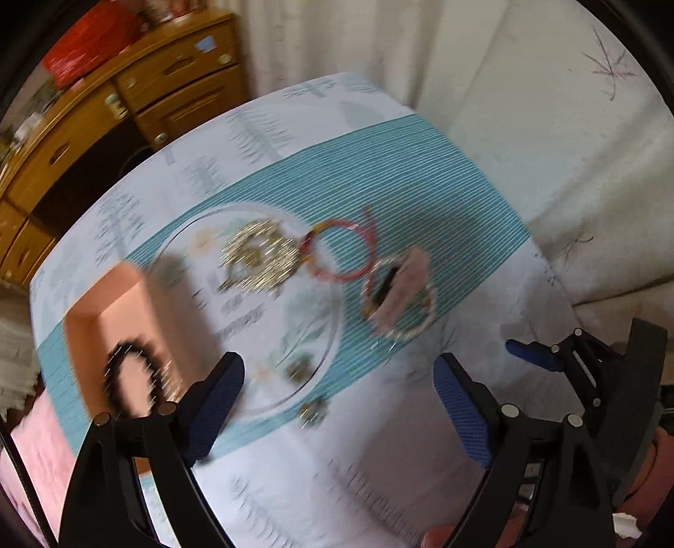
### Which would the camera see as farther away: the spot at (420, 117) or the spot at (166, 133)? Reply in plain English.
That would be the spot at (166, 133).

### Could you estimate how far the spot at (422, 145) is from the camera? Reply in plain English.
Approximately 11.6 inches.

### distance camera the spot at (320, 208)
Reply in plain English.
9.9 inches.

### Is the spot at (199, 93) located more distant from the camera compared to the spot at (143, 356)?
Yes

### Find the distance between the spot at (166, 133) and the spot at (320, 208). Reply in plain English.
approx 28.0 inches

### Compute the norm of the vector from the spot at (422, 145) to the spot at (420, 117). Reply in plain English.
It comes to 2.6 inches.

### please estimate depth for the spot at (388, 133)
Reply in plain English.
11.6 inches, roughly.

